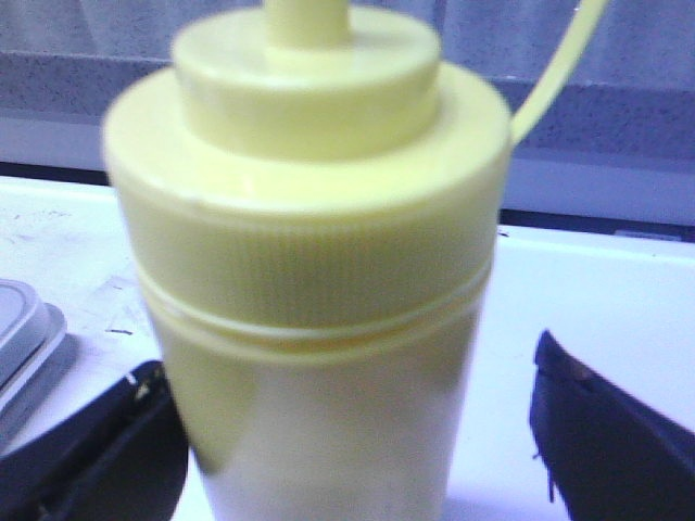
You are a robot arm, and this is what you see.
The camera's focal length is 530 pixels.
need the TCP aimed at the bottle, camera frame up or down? up
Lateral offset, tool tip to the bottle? left by 0.7 centimeters
